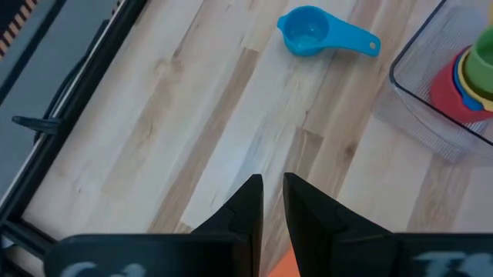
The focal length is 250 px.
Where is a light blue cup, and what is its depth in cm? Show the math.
Pixel: (311, 34)
Opposite edges: (280, 31), (368, 31)
Span in pixels = 368 - 280 = 88 px
Physical span ≈ 11.7 cm
Depth = focal length × physical span / span in pixels = 250 × 11.7 / 88 = 33.2 cm
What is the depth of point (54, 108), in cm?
38.1
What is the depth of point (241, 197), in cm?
8.0
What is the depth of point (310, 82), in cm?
35.6
